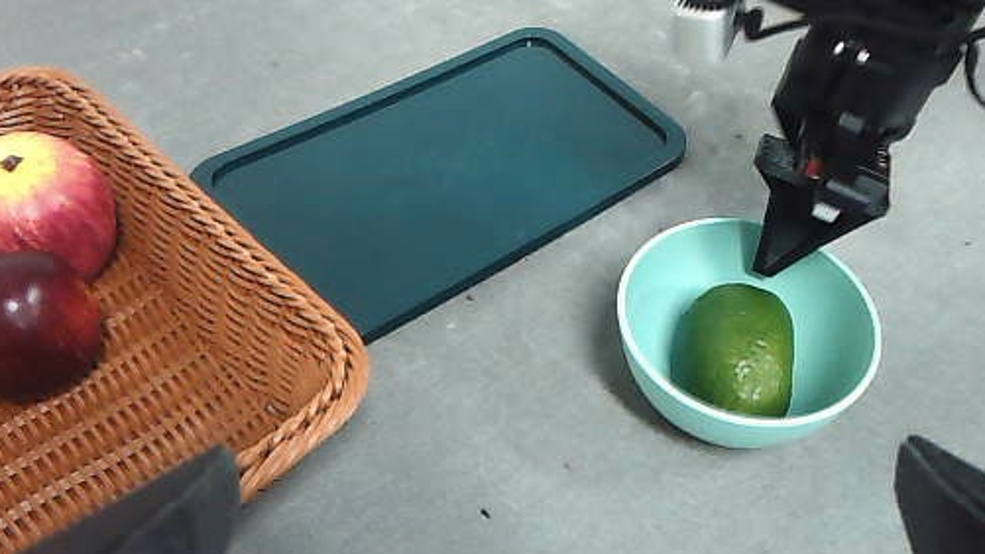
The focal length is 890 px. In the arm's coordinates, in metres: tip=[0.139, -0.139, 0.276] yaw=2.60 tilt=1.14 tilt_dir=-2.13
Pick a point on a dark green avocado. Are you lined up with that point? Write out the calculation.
Dark green avocado: pixel (738, 346)
Spot straight below the gripper: below the image
Error right in the image ≈ 0.082 m
Error up in the image ≈ 0.191 m
Image right, in the arm's axes = (cos(yaw), sin(yaw)) = (cos(2.60), sin(2.60)) = (-0.857, 0.516)
Image up, in the arm's axes = (-sin(yaw), cos(yaw)) = (-0.516, -0.857)
Move = error right * image right + error up * image up = 0.082 * (-0.857, 0.516) + 0.191 * (-0.516, -0.857) = (-0.169, -0.121) m
New position = tip + move = (0.139, -0.139) + (-0.169, -0.121) = (-0.030, -0.260) m
Distance to move = sqrt((-0.169)^2 + (-0.121)^2) = 0.208 m
Lined up (within 0.02 m)? 0.208 >= 0.02, so no
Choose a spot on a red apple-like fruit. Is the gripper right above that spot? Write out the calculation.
Red apple-like fruit: pixel (32, 201)
Spot straight below the gripper: below the image
Error right in the image ≈ -0.239 m
Error up in the image ≈ 0.239 m
Image right, in the arm's axes = (cos(yaw), sin(yaw)) = (cos(2.60), sin(2.60)) = (-0.857, 0.516)
Image up, in the arm's axes = (-sin(yaw), cos(yaw)) = (-0.516, -0.857)
Move = error right * image right + error up * image up = -0.239 * (-0.857, 0.516) + 0.239 * (-0.516, -0.857) = (0.081, -0.328) m
New position = tip + move = (0.139, -0.139) + (0.081, -0.328) = (0.220, -0.467) m
Distance to move = sqrt(0.081^2 + (-0.328)^2) = 0.338 m
Lined up (within 0.02 m)? 0.338 >= 0.02, so no
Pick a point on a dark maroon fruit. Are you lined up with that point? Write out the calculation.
Dark maroon fruit: pixel (12, 325)
Spot straight below the gripper: below the image
Error right in the image ≈ -0.227 m
Error up in the image ≈ 0.177 m
Image right, in the arm's axes = (cos(yaw), sin(yaw)) = (cos(2.60), sin(2.60)) = (-0.857, 0.516)
Image up, in the arm's axes = (-sin(yaw), cos(yaw)) = (-0.516, -0.857)
Move = error right * image right + error up * image up = -0.227 * (-0.857, 0.516) + 0.177 * (-0.516, -0.857) = (0.103, -0.269) m
New position = tip + move = (0.139, -0.139) + (0.103, -0.269) = (0.242, -0.408) m
Distance to move = sqrt(0.103^2 + (-0.269)^2) = 0.288 m
Lined up (within 0.02 m)? 0.288 >= 0.02, so no
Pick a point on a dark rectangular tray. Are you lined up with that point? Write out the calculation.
Dark rectangular tray: pixel (443, 166)
Spot straight below the gripper: below the image
Error right in the image ≈ -0.069 m
Error up in the image ≈ 0.352 m
Image right, in the arm's axes = (cos(yaw), sin(yaw)) = (cos(2.60), sin(2.60)) = (-0.857, 0.516)
Image up, in the arm's axes = (-sin(yaw), cos(yaw)) = (-0.516, -0.857)
Move = error right * image right + error up * image up = -0.069 * (-0.857, 0.516) + 0.352 * (-0.516, -0.857) = (-0.122, -0.337) m
New position = tip + move = (0.139, -0.139) + (-0.122, -0.337) = (0.017, -0.476) m
Distance to move = sqrt((-0.122)^2 + (-0.337)^2) = 0.358 m
Lined up (within 0.02 m)? 0.358 >= 0.02, so no
